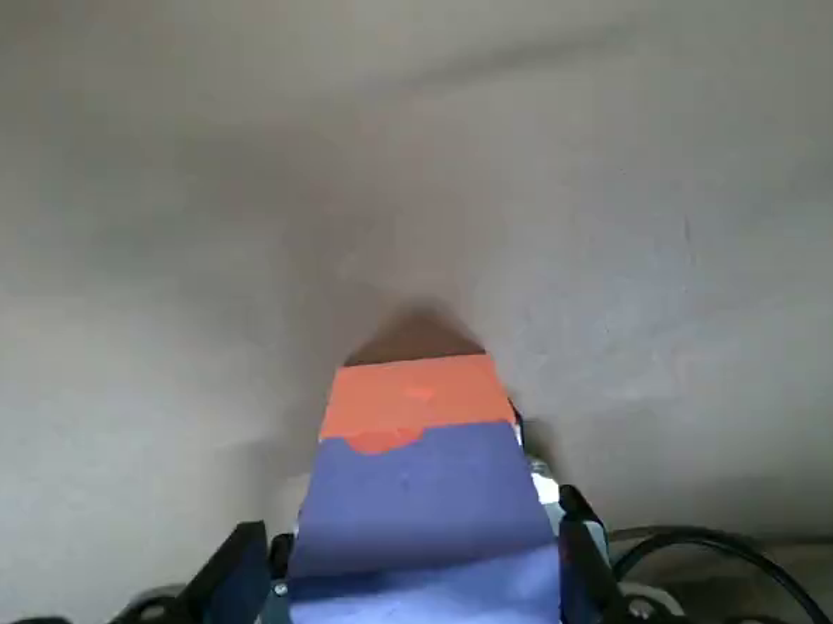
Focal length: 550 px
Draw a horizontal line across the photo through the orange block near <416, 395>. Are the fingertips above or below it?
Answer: below
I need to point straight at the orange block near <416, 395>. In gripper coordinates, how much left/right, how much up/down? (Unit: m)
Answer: left: 0.002 / up: 0.031
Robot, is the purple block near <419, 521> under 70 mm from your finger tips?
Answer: yes
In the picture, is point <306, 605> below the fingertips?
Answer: yes
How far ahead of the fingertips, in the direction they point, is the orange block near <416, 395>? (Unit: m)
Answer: 0.039
